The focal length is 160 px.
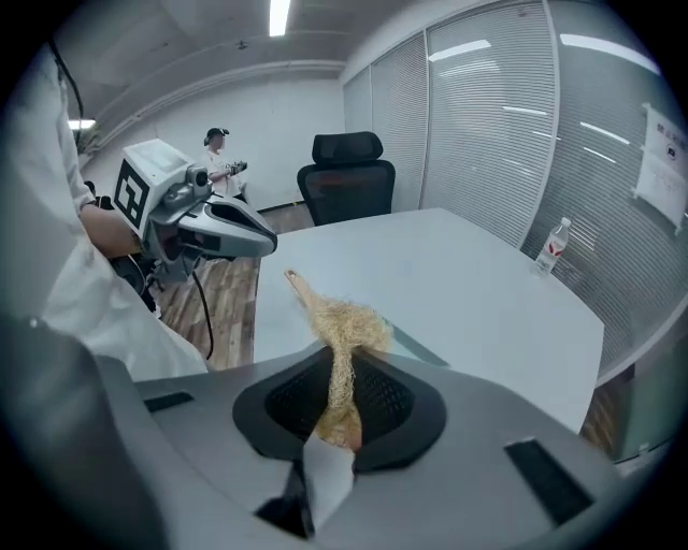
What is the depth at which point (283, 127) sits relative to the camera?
2.10 m

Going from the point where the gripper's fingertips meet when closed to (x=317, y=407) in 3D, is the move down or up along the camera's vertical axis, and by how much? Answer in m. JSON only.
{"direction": "down", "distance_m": 0.031}

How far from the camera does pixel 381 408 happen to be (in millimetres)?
67

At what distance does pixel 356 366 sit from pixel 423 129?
1.78 meters

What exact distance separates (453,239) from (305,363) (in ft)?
2.08

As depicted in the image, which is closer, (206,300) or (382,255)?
(382,255)

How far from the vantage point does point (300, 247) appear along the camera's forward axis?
0.53m

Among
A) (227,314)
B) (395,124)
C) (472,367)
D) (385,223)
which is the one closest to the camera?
(472,367)

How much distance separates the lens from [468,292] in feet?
1.10

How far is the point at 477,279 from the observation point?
1.195 feet

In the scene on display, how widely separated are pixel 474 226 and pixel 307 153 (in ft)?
9.65

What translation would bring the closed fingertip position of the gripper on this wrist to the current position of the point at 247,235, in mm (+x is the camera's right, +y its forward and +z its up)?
(-83, 30, 87)

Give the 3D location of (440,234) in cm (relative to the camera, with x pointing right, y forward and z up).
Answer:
(35.9, 55.6, 14.2)

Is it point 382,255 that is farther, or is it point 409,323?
point 382,255

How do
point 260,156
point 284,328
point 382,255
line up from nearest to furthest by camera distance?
point 284,328 → point 382,255 → point 260,156

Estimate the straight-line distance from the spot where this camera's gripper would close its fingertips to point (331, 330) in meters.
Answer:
0.01

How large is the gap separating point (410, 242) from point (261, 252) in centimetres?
48.4

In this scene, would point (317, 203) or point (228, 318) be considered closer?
point (317, 203)

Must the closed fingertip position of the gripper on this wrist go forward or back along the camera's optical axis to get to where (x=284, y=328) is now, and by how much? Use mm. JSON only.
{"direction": "forward", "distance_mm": 199}

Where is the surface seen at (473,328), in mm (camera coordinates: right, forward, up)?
(254, 263, -110)

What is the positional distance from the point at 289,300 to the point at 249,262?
1605 mm

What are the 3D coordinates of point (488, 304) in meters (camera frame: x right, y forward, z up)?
(0.329, 0.299, -0.074)

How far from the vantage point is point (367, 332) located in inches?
4.44

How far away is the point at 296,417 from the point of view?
6.3 cm

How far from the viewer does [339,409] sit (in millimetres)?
87

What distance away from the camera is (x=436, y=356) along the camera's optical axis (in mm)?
223
